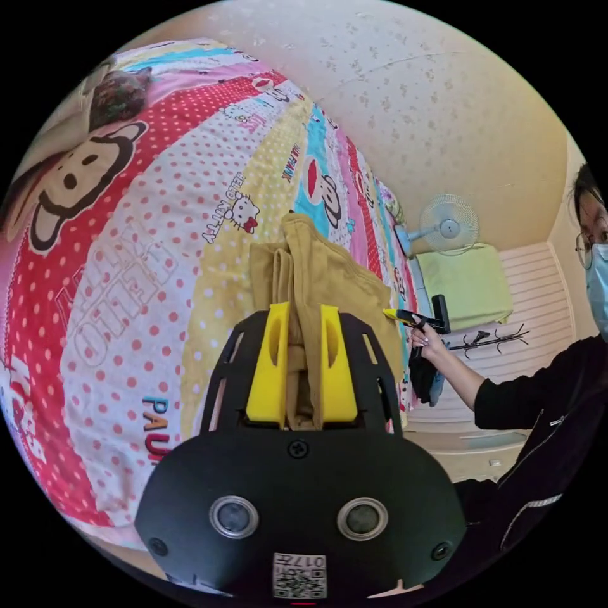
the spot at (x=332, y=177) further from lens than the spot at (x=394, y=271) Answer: no
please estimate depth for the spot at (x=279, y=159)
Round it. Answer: 25 cm
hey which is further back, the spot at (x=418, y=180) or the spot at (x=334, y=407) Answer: the spot at (x=418, y=180)
